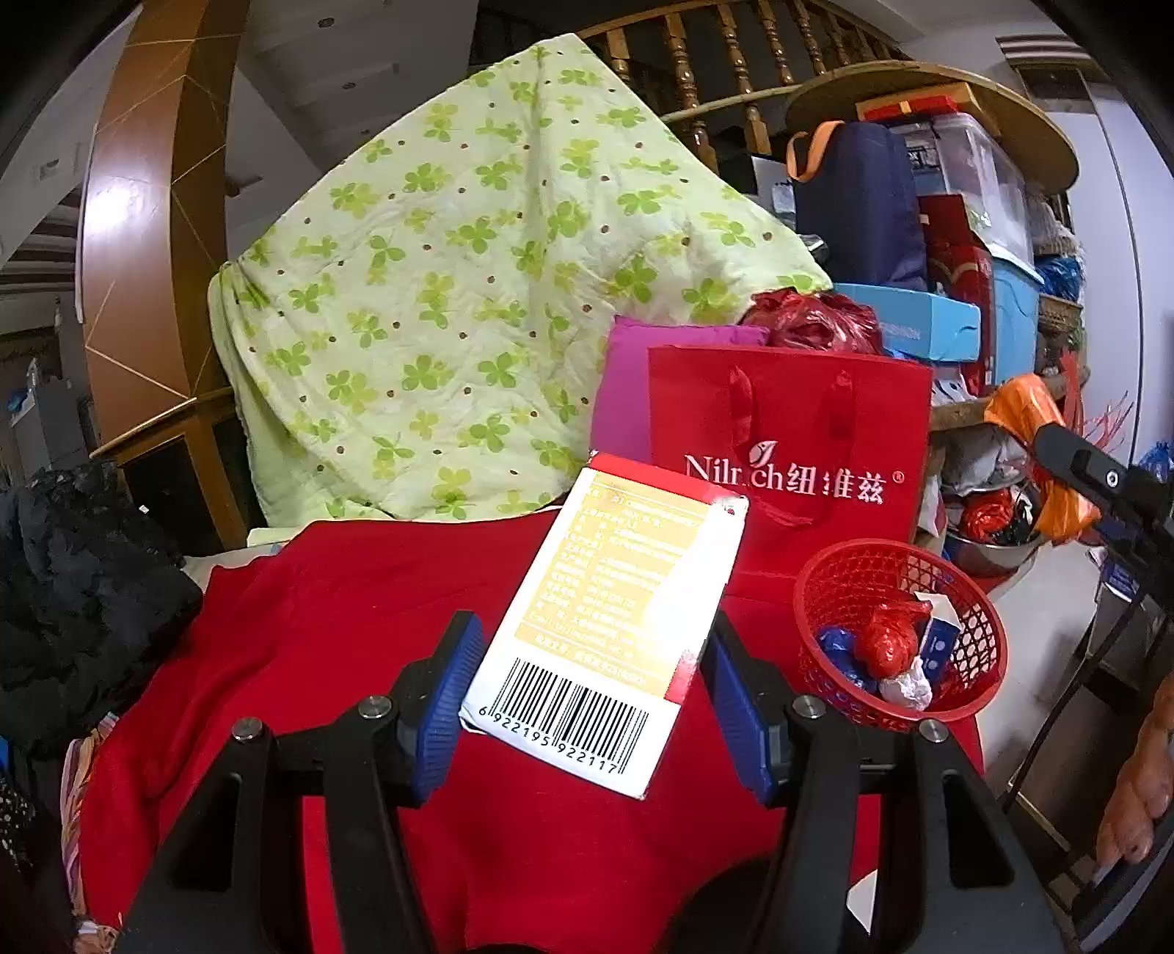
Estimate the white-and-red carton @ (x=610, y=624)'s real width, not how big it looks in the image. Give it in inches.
1.8 in.

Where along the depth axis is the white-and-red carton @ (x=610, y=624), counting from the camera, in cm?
10.2 cm.

